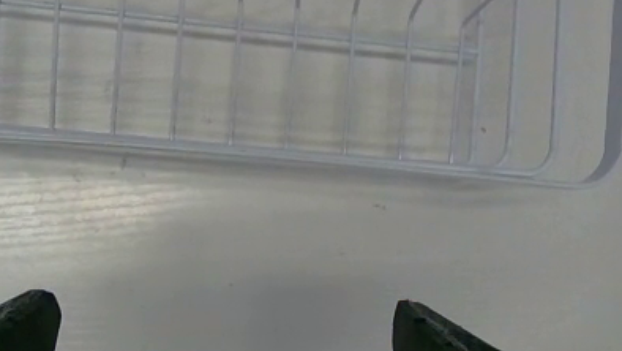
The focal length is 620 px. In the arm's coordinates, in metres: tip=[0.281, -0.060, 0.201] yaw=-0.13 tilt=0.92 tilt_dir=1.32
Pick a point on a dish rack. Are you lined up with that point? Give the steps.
Dish rack: at (401, 15)
Spot straight below the gripper: (187, 284)
Error right in the image ≈ 0.117 m
Error up in the image ≈ 0.150 m
Image right, in the arm's axes = (cos(yaw), sin(yaw)) = (cos(-0.13), sin(-0.13)) = (0.992, -0.130)
Image up, in the arm's axes = (-sin(yaw), cos(yaw)) = (0.130, 0.992)
Move = error right · image right + error up · image up = 0.117 · (0.992, -0.130) + 0.150 · (0.130, 0.992) = (0.136, 0.134) m
New position = tip + move = (0.281, -0.060) + (0.136, 0.134) = (0.417, 0.074) m
Distance to move = √(0.136² + 0.134²) = 0.191 m
Lined up (within 0.02 m)? 0.191 ≥ 0.02, so no
